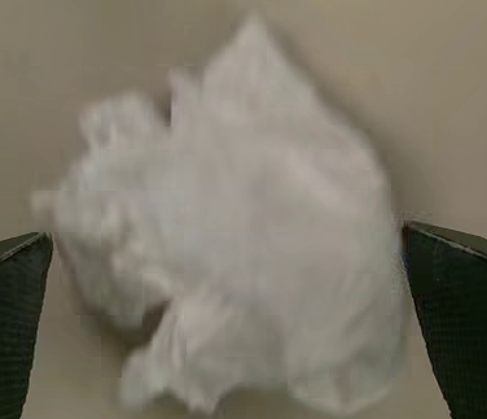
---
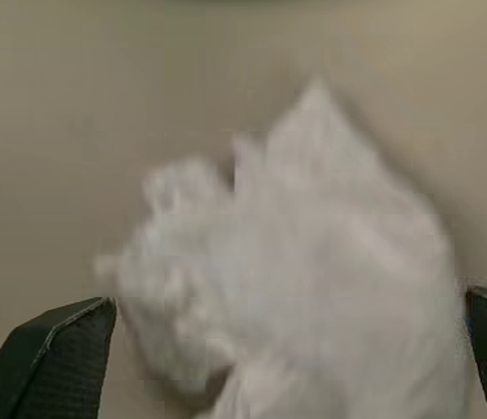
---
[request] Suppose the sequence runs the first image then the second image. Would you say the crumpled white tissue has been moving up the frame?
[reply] No.
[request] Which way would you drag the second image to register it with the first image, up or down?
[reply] Up.
